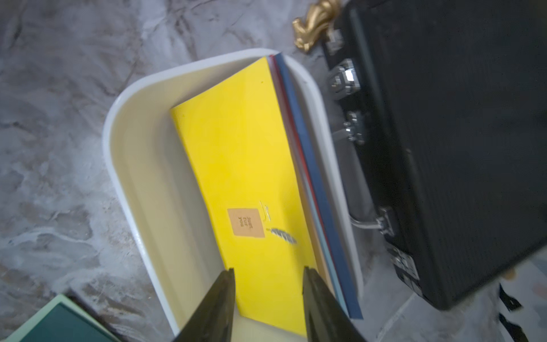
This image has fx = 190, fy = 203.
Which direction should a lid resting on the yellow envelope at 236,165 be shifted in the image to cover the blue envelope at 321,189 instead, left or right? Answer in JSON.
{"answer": "right"}
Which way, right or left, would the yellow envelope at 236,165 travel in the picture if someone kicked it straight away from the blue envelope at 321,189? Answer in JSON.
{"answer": "left"}
